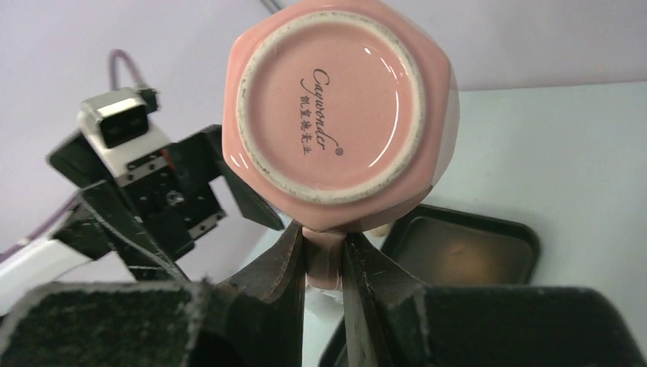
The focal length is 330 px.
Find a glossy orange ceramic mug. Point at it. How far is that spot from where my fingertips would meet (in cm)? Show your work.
Where the fingertips would meet: at (325, 222), depth ≈ 14.9 cm
Glossy orange ceramic mug: at (340, 115), depth ≈ 8.8 cm
Forward = object depth − fingertip depth = 8.8 − 14.9 = -6.1 cm
Right of the fingertips ≈ 0.4 cm
Down from the fingertips ≈ -3.6 cm
Total distance = √(forward² + right² + down²) = √((-6.1)² + 0.4² + (-3.6)²) = 7.1 cm
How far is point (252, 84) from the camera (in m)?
0.086
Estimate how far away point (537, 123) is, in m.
0.550
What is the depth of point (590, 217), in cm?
41.9
